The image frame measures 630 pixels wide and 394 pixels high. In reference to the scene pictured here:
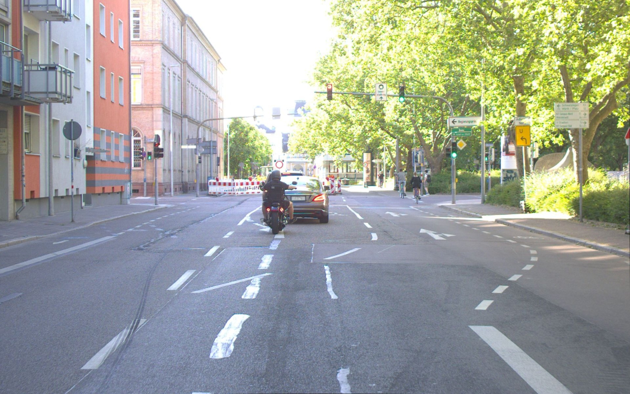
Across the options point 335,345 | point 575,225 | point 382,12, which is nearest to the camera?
point 335,345

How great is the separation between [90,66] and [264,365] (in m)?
37.4

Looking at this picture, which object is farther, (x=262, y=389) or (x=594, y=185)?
(x=594, y=185)

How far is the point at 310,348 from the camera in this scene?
9973 millimetres

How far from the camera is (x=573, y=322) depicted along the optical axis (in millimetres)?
11677

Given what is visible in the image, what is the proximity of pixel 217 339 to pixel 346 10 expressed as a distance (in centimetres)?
3832

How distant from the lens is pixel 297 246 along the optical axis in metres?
23.1

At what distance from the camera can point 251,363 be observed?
29.8 ft

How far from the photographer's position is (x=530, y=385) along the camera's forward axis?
8.20 meters

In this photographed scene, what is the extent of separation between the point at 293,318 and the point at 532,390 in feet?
14.1

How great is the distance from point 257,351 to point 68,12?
2824 centimetres

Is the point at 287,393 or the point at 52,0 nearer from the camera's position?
the point at 287,393

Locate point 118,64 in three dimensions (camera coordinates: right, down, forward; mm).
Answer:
(-8889, -5849, 51438)

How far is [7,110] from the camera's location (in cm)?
3469

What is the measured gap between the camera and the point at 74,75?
36793 millimetres

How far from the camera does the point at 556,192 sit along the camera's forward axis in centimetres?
3905

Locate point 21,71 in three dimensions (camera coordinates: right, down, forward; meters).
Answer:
(-7.65, -3.16, 29.45)

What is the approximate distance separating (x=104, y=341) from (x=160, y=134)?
64.8 metres

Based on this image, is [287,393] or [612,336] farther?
[612,336]

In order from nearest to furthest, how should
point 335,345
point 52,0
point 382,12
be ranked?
point 335,345, point 52,0, point 382,12

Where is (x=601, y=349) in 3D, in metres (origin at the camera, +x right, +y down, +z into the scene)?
(2.57, 1.38, 10.00)

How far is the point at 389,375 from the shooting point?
861cm

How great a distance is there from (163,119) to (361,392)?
221 feet
